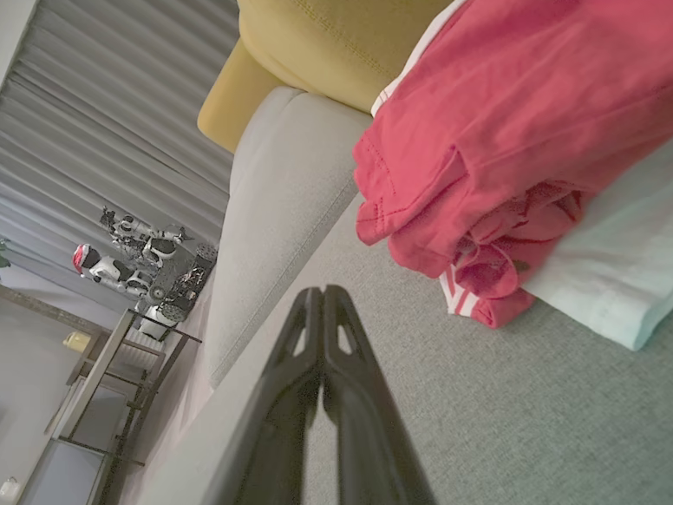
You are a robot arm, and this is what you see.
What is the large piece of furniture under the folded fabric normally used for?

It is normally used for sitting or lounging on.

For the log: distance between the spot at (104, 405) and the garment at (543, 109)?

Approx. 330 centimeters

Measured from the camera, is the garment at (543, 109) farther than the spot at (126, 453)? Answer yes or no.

No

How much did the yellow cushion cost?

The photo can't tell that.

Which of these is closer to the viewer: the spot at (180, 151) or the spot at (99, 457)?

The spot at (99, 457)

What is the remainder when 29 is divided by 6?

The remainder is 5.

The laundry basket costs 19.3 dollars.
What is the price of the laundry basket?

19.3 dollars.

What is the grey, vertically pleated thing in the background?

A curtain.

